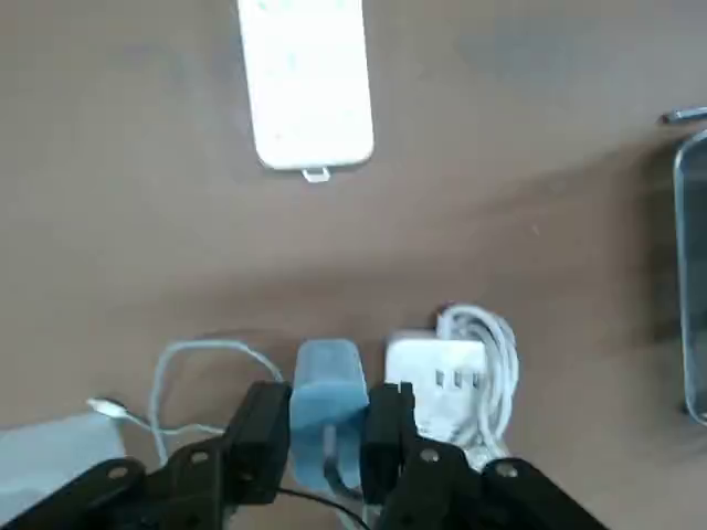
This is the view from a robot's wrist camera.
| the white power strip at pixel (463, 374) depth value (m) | 0.319 |
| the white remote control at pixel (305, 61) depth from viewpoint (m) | 0.284 |
